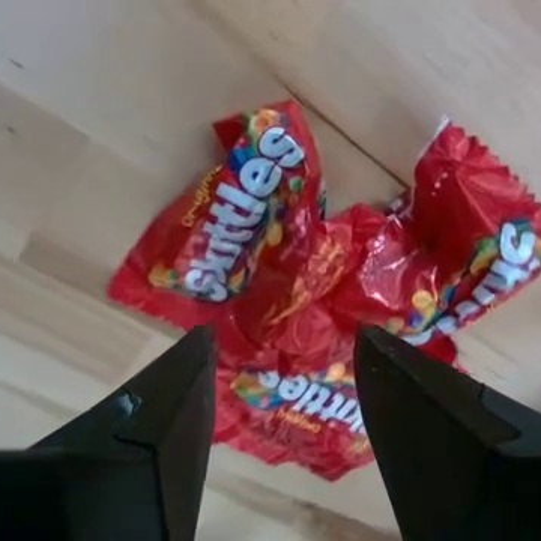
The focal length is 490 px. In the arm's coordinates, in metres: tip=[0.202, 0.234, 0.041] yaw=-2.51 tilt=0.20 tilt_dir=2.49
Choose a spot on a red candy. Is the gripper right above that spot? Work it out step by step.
Red candy: at (242, 265)
Spot straight below the gripper: (286, 294)
Error right in the picture ≈ -0.012 m
Error up in the picture ≈ 0.001 m
Picture right, in the arm's axes = (cos(yaw), sin(yaw)) = (cos(-2.51), sin(-2.51)) = (-0.807, -0.590)
Picture up, in the arm's axes = (-sin(yaw), cos(yaw)) = (0.590, -0.807)
Move = error right × picture right + error up × picture up = -0.012 × (-0.807, -0.590) + 0.001 × (0.590, -0.807) = (0.010, 0.006) m
New position = tip + move = (0.202, 0.234) + (0.010, 0.006) = (0.212, 0.240) m
Length of the move = √(0.010² + 0.006²) = 0.012 m
Lined up (within 0.02 m)? 0.012 < 0.02, so yes
